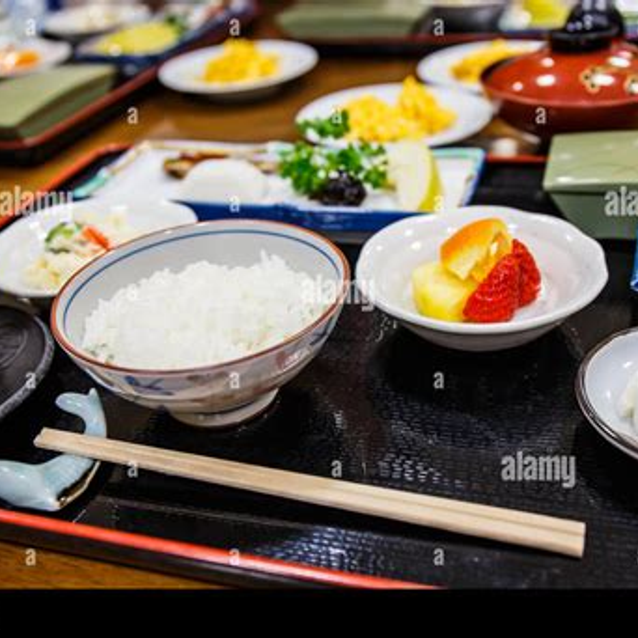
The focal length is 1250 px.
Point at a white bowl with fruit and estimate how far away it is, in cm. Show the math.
Pixel: (482, 275)
Edges: (357, 277), (607, 275)
Size in the image = √((607 - 357)² + (277 - 275)²) = 250 px
Physical size ≈ 11.2 cm
Depth = focal length · physical size / size in the image = 1250 · 11.2 / 250 = 56.0 cm
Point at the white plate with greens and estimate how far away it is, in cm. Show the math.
Pixel: (277, 189)
Edges: (79, 189), (474, 189)
Size in the image = 474 - 79 = 395 px
Physical size ≈ 22.7 cm
Depth = focal length · physical size / size in the image = 1250 · 22.7 / 395 = 71.8 cm
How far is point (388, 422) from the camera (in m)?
0.527
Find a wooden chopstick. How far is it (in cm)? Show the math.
Pixel: (336, 493)
Edges: (38, 437), (582, 541)
Size in the image = √((582 - 38)² + (541 - 437)²) = 554 px
Physical size ≈ 21.1 cm
Depth = focal length · physical size / size in the image = 1250 · 21.1 / 554 = 47.6 cm
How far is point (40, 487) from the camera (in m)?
0.496
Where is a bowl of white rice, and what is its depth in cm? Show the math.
Pixel: (204, 316)
Edges: (58, 342), (346, 290)
Size in the image = √((346 - 58)² + (342 - 290)²) = 293 px
Physical size ≈ 12.3 cm
Depth = focal length · physical size / size in the image = 1250 · 12.3 / 293 = 52.5 cm
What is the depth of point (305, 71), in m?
0.947
